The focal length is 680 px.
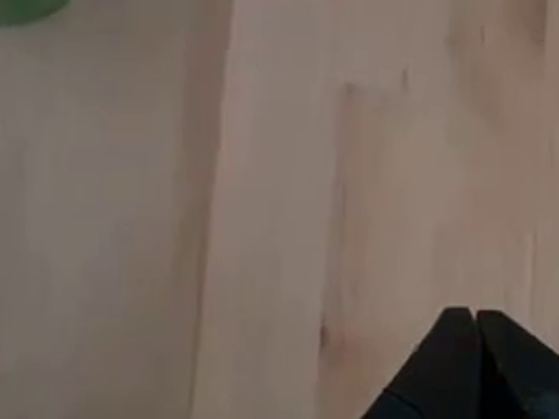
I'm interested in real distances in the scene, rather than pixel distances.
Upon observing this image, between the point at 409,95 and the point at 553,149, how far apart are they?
72mm

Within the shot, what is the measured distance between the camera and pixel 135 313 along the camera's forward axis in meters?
0.260

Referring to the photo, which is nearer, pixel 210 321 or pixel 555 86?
pixel 210 321

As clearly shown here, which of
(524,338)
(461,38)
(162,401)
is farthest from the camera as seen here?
(461,38)

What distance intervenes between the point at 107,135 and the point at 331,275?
0.097m

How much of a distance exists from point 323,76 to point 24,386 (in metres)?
0.157

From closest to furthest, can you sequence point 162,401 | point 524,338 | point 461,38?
1. point 524,338
2. point 162,401
3. point 461,38

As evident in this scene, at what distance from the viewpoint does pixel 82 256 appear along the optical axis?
0.260 m

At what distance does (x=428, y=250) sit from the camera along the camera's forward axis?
278mm

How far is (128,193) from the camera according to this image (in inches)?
10.39

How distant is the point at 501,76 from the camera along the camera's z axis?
0.953 feet

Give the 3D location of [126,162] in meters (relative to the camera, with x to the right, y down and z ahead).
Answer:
(-0.054, -0.017, 0.265)

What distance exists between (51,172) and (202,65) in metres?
0.066

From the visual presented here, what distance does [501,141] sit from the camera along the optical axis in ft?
0.943

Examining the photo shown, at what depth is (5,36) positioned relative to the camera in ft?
0.864

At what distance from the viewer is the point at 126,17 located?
0.270 m

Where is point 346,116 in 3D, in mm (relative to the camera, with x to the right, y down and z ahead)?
(28, -38, 278)

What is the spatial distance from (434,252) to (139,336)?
0.390 feet

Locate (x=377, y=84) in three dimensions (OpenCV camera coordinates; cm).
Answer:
(4.1, -5.2, 28.1)

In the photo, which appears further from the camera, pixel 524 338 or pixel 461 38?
pixel 461 38

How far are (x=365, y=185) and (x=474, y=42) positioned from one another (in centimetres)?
8.2

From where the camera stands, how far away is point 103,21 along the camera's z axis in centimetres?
26.8

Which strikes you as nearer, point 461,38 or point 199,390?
point 199,390
